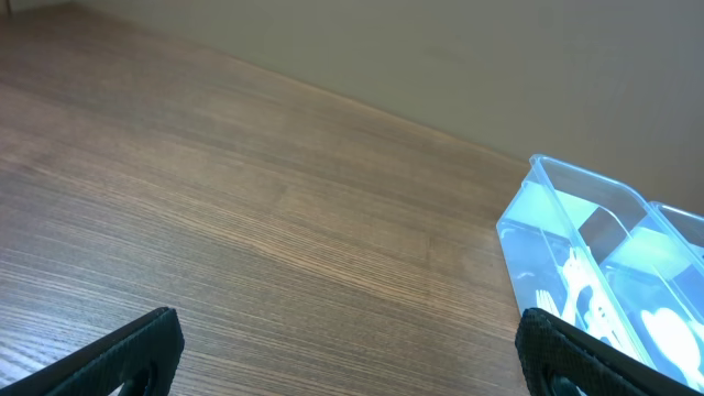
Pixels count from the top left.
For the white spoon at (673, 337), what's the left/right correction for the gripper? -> right: 31.5 centimetres
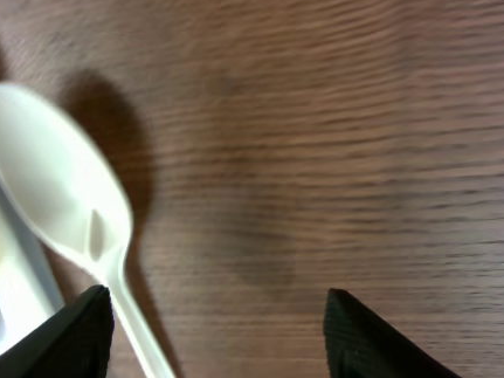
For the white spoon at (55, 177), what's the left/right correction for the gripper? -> left: 5.0 centimetres
